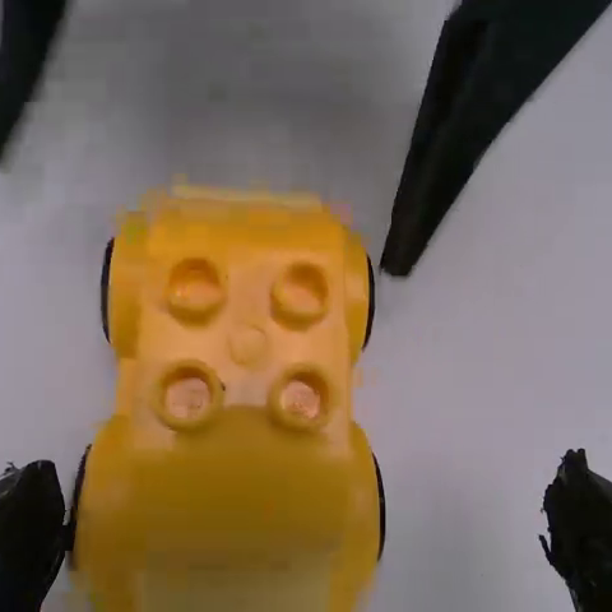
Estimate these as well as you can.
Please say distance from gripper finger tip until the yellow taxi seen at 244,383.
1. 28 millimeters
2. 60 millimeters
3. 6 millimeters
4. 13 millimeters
1. 28 millimeters
